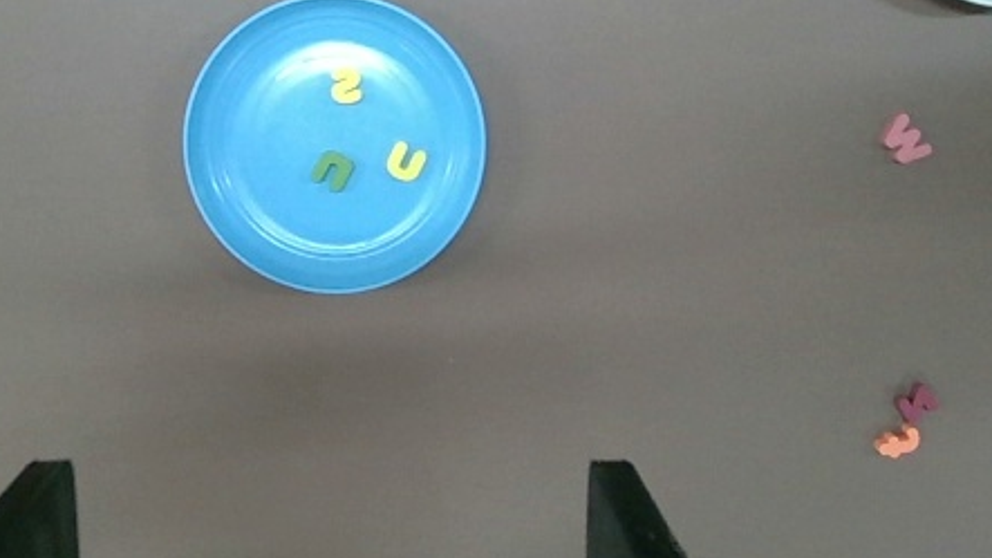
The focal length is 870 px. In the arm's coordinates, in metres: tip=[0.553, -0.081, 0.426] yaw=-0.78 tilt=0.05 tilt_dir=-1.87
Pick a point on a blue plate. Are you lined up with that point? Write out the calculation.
Blue plate: pixel (334, 135)
Spot straight below the gripper: (360, 159)
Error right in the picture: about -0.016 m
Error up in the picture: about 0.016 m
Picture right, in the arm's axes = (cos(yaw), sin(yaw)) = (cos(-0.78), sin(-0.78)) = (0.711, -0.703)
Picture up, in the arm's axes = (-sin(yaw), cos(yaw)) = (0.703, 0.711)
Move = error right * picture right + error up * picture up = -0.016 * (0.711, -0.703) + 0.016 * (0.703, 0.711) = (0.000, 0.023) m
New position = tip + move = (0.553, -0.081) + (0.000, 0.023) = (0.553, -0.058) m
Distance to move = sqrt(0.000^2 + 0.023^2) = 0.023 m
Lined up (within 0.02 m)? 0.023 >= 0.02, so no
